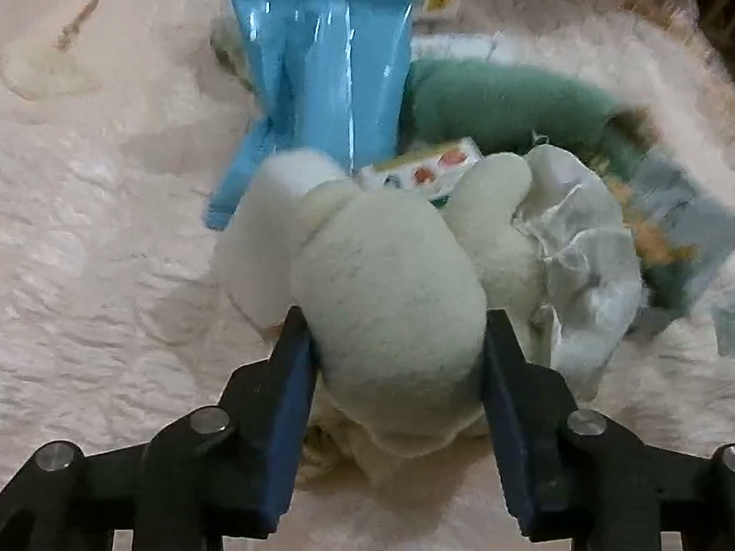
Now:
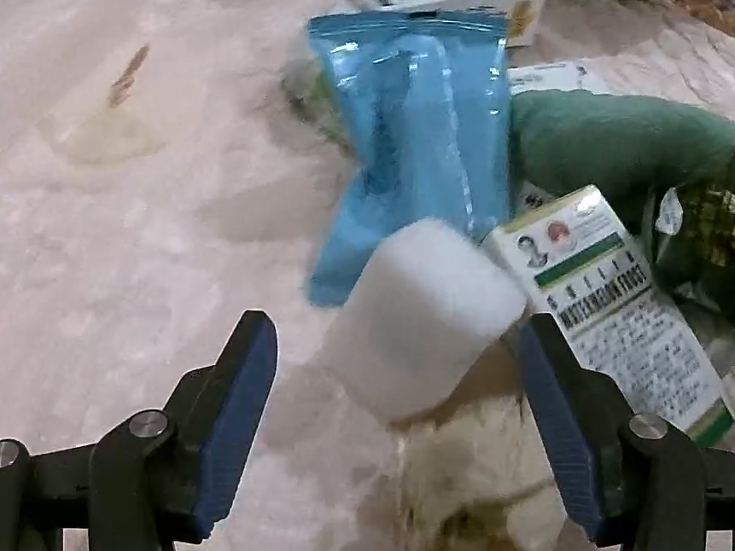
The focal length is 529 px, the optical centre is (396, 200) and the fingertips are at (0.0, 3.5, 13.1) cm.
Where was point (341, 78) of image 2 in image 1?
[252, 32]
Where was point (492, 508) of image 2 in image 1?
[342, 426]
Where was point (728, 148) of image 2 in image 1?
[600, 116]
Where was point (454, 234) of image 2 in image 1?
[320, 165]
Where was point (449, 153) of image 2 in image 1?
[340, 103]
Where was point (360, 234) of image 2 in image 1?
[255, 168]
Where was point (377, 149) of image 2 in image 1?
[279, 97]
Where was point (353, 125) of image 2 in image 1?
[260, 74]
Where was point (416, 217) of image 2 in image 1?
[294, 151]
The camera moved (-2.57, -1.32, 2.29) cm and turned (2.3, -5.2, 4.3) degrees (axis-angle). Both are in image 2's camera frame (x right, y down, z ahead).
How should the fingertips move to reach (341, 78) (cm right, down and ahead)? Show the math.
In image 1: (252, 32)
Lens distortion: too large to triangulate
Depth by eye ~ 19.8 cm
Right of the camera = (x - centre x) * depth / focal length = (341 - 396) * 19.8 / 529 = -2.1 cm
Down from the camera = (y - centre y) * depth / focal length = (78 - 200) * 19.8 / 529 = -4.6 cm
Offset = (right, down, depth) - fingertips = (-2.1, -4.6, 19.8) - (0.0, 3.5, 13.1) = (-2.1, -8.1, 6.7) cm
Would the fingertips close on that exact spot? no
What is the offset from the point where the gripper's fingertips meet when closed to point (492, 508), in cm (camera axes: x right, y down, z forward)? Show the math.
In image 1: (342, 426)
Lens distortion: too large to triangulate
Depth by eye ~ 11.8 cm
Right of the camera ~ 2.5 cm
Down from the camera ~ 8.0 cm
Offset = (right, down, depth) - fingertips = (2.5, 8.0, 11.8) - (0.0, 3.5, 13.1) = (2.5, 4.5, -1.3) cm
Would the fingertips close on that exact spot? no
